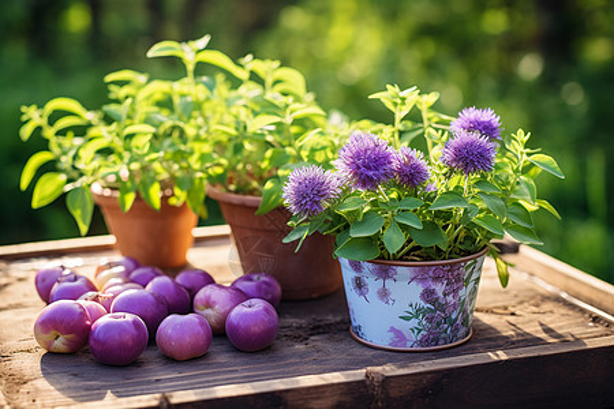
Query: How long is the clay pot at pixel (276, 252) in metres?
Result: 0.165
Query: Looking at the picture, what's the actual width of the purple flower at pixel (367, 161) in metres?
Result: 0.049
Query: 0.3 m wide hole, the potted herb plant at pixel (419, 217) pass or not
Result: yes
Query: Can you tell me which is farther away, the clay pot at pixel (276, 252) or the floral printed metal pot at pixel (412, 301)?
Result: clay pot
